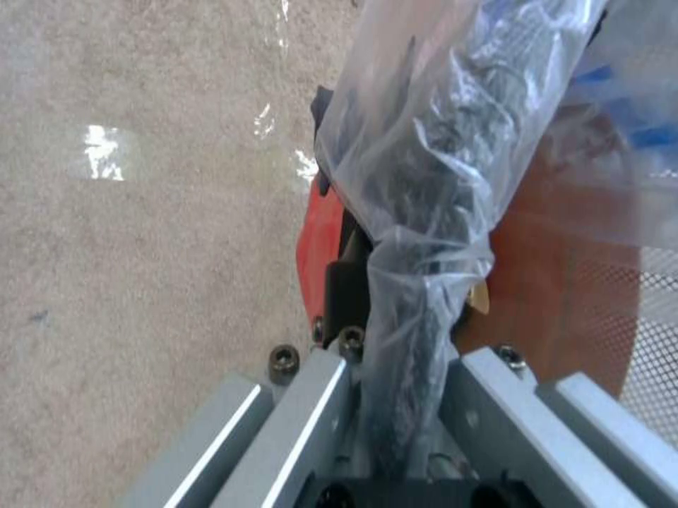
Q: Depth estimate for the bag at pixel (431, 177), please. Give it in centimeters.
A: Approximately 7.7 centimeters
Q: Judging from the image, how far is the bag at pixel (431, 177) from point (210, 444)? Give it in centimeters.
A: Approximately 6.3 centimeters
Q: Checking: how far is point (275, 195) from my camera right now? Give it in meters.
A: Approximately 0.428 meters
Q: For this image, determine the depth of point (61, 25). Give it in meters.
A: Approximately 0.351 meters
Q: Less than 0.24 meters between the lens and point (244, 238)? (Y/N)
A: N
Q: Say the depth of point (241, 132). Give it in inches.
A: Approximately 16.3 inches
